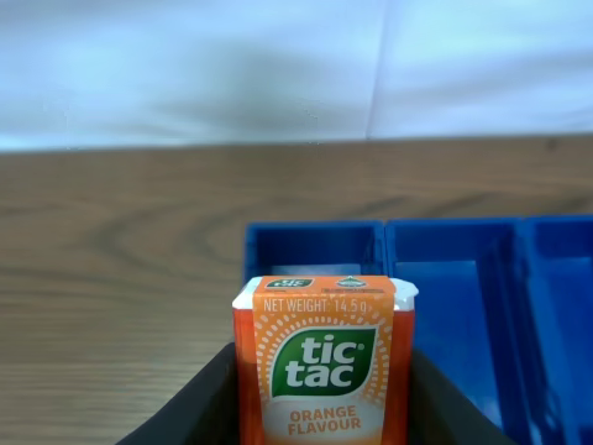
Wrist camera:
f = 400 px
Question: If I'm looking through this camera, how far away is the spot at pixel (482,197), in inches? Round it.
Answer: 15 in

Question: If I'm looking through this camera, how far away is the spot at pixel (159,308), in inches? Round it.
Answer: 13 in

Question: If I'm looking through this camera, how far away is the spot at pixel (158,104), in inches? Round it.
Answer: 12 in

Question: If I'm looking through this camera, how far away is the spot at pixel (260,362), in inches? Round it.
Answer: 3 in

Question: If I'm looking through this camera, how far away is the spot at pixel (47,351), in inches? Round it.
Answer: 13 in

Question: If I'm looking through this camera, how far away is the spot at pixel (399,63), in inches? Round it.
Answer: 10 in

